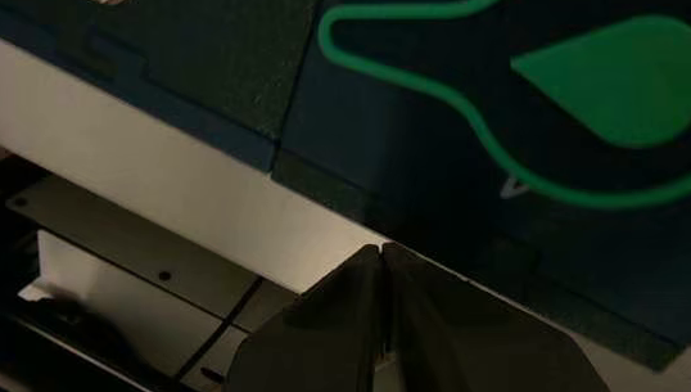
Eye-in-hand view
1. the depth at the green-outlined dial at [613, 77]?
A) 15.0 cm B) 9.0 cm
B)
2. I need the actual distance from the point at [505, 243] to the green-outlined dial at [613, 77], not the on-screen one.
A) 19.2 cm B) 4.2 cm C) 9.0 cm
B)
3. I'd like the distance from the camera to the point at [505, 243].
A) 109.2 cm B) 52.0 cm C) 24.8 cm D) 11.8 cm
D)
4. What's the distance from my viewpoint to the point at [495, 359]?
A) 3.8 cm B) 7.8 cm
B)
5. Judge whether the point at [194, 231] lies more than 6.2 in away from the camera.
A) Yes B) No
A)
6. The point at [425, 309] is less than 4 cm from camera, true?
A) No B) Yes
A)
